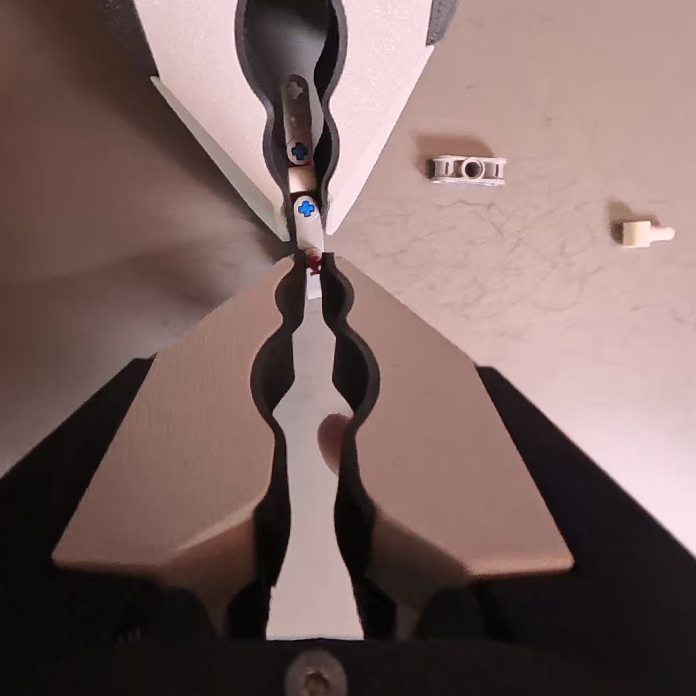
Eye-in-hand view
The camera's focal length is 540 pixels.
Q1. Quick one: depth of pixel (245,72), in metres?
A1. 0.114m

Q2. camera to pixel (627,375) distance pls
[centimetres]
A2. 19.4cm

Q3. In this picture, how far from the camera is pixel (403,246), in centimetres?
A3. 17.5cm

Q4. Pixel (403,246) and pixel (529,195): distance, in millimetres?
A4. 45mm

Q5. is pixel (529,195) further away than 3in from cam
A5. Yes

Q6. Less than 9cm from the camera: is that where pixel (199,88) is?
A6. No

